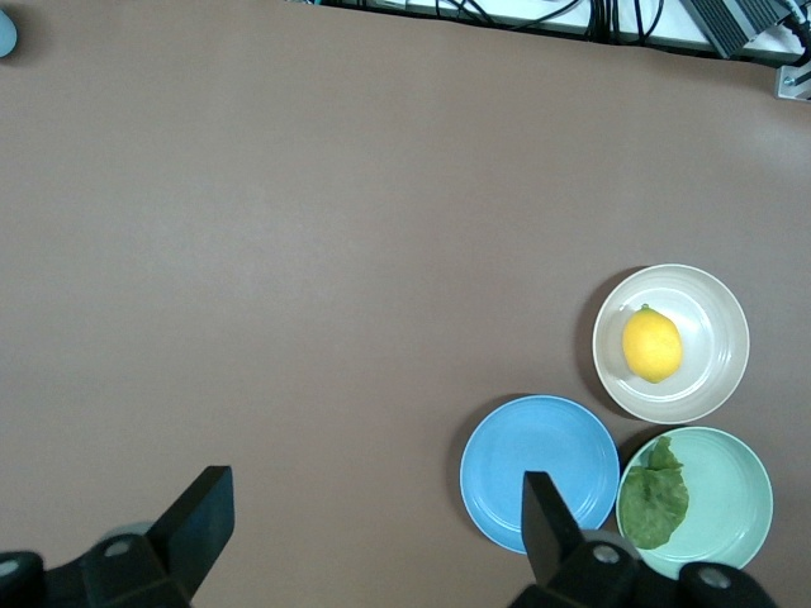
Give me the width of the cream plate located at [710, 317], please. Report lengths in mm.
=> 199
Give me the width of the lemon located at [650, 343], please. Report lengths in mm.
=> 72
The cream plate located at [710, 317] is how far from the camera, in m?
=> 0.62
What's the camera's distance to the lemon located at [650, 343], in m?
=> 0.57
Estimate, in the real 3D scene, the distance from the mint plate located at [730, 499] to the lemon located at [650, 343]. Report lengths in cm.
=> 25
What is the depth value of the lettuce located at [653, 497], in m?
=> 0.61
